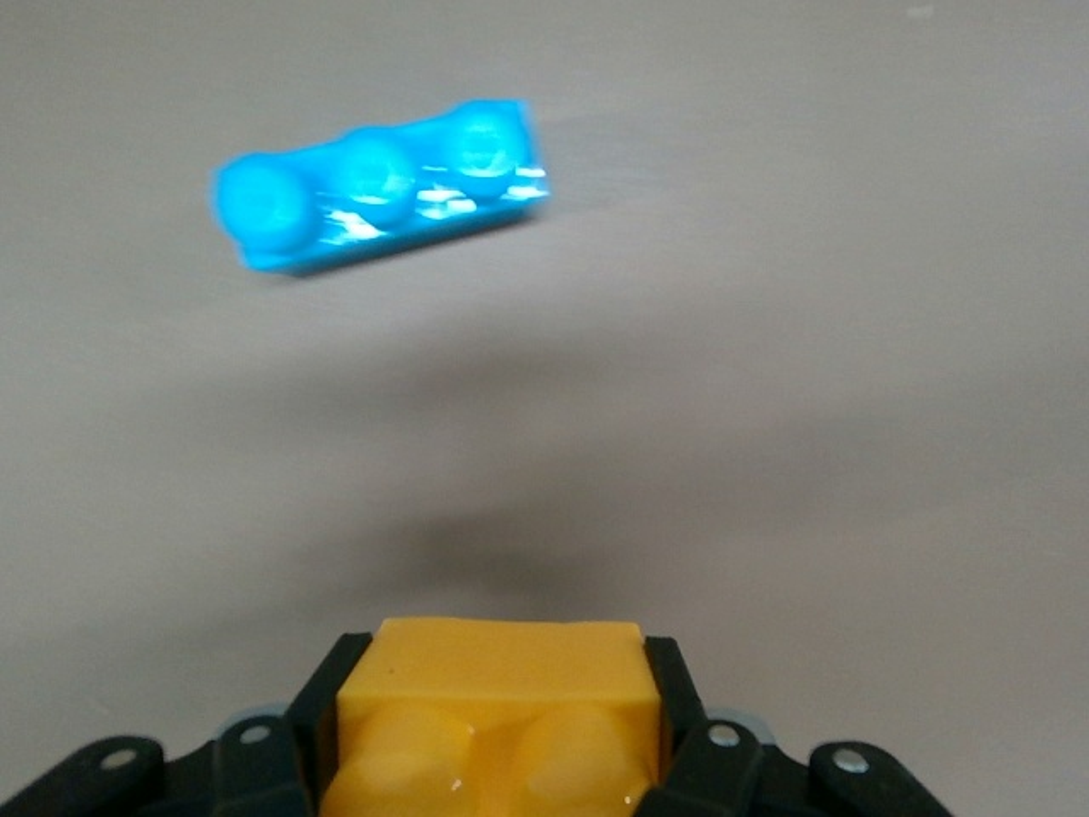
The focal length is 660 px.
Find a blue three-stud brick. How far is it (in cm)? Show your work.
Position in the image: (380, 191)
Endpoints: (223, 227), (537, 151)
Size in the image = sqrt((537 - 223)^2 + (227 - 151)^2) = 323 px
Actual size: about 9.5 cm
Distance = focal length * actual size / size in the image = 660 * 9.5 / 323 = 19.4 cm
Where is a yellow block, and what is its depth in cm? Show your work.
Position in the image: (467, 719)
Endpoints: (339, 717), (659, 717)
Size in the image = 659 - 339 = 320 px
Actual size: about 6.0 cm
Distance = focal length * actual size / size in the image = 660 * 6.0 / 320 = 12.4 cm
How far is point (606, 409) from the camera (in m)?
0.26
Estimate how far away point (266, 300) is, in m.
0.24
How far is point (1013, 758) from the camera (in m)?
0.31
